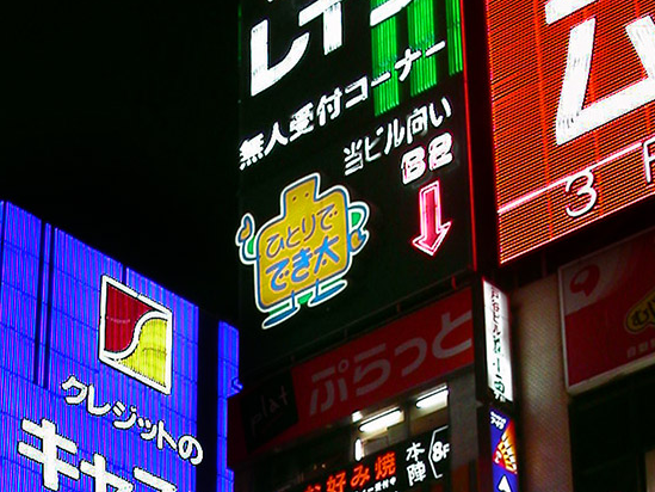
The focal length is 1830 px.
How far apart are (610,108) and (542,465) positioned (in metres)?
6.32

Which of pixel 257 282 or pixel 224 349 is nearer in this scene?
pixel 257 282

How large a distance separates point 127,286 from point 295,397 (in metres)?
15.8

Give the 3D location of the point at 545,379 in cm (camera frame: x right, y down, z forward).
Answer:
(364, 222, 3081)

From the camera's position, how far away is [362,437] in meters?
33.1

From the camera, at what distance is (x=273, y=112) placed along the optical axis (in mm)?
37597

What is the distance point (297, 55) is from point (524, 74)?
20.4 ft

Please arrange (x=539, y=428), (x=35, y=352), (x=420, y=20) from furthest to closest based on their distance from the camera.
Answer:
1. (x=35, y=352)
2. (x=420, y=20)
3. (x=539, y=428)

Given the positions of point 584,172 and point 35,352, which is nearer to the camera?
point 584,172

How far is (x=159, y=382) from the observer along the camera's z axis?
4827 centimetres

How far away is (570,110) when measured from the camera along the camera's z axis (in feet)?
106

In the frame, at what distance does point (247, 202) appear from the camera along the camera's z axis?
3706cm

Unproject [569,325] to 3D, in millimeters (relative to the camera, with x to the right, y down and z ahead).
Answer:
(4035, 1323, 30807)

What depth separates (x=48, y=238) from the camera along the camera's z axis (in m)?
47.5

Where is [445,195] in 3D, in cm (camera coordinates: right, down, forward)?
(216, -93, 3369)

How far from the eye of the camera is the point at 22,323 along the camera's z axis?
45.5 m

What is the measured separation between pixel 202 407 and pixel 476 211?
17604 millimetres

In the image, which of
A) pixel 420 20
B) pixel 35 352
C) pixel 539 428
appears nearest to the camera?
pixel 539 428

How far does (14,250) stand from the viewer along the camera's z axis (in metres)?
46.4

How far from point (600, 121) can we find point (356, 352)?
607 centimetres

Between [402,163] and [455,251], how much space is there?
2.46 metres

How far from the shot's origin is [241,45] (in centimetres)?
3960
